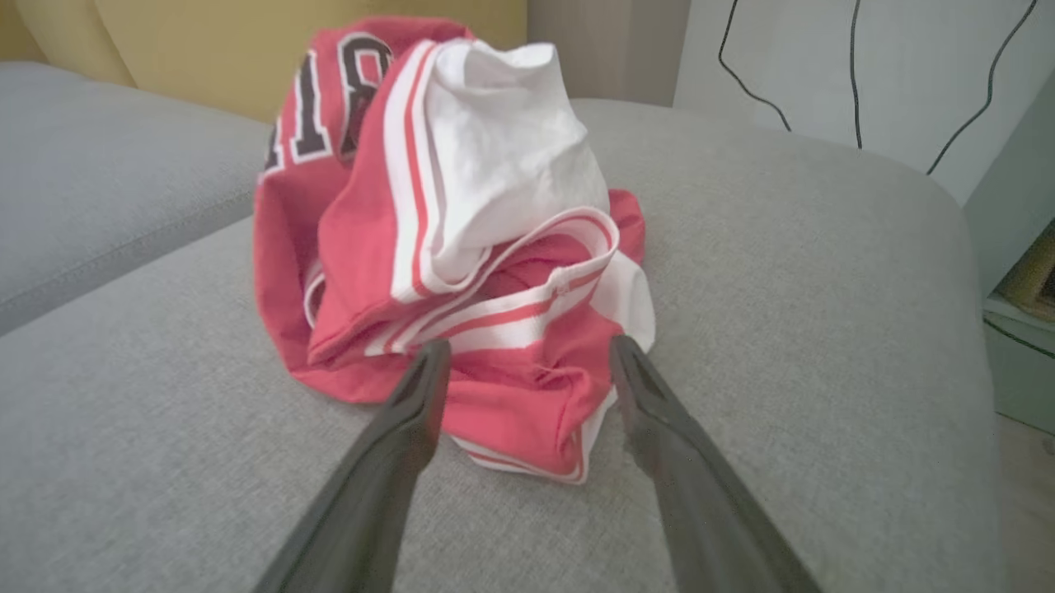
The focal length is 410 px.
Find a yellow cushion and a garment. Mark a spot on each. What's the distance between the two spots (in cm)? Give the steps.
Yellow cushion: at (210, 50), depth: about 63.2 cm
Garment: at (448, 231), depth: about 12.4 cm
Difference in the image plane: about 64.1 cm
Depth difference = 63.2 - 12.4 = 50.8 cm
Total distance = sqrt(difference in the image plane^2 + depth difference^2) = sqrt(64.1^2 + 50.8^2) = 81.8 cm
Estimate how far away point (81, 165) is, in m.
0.414
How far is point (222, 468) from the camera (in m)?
0.142
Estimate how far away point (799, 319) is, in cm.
21.4
